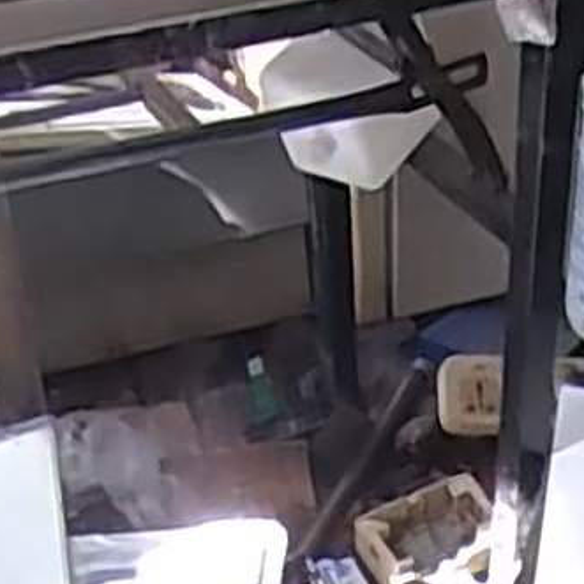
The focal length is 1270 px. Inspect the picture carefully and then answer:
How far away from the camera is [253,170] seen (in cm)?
132.3

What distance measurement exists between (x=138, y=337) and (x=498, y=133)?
2.318ft

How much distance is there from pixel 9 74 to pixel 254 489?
0.672m

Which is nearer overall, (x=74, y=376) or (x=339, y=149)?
(x=339, y=149)

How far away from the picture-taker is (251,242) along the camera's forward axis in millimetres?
1448

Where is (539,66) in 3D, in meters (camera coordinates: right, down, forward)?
(0.169, -0.155, 0.865)

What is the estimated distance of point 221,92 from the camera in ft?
5.270

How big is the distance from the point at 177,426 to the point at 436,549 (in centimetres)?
40.4

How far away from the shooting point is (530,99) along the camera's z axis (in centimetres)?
90.2

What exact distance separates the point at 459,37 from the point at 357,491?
587 mm

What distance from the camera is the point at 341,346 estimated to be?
1314 mm

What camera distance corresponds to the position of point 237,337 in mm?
1550

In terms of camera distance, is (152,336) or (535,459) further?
(152,336)

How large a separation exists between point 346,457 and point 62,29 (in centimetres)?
81.2

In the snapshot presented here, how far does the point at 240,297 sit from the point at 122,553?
1.972ft

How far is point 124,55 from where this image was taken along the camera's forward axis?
684mm

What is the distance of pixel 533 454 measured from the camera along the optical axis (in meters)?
1.060

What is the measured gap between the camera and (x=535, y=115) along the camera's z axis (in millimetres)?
908

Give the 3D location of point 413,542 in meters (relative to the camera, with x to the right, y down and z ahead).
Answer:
(0.109, 0.225, 1.132)

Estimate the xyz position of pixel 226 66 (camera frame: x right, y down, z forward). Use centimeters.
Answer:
(-7.7, -27.3, 157.4)
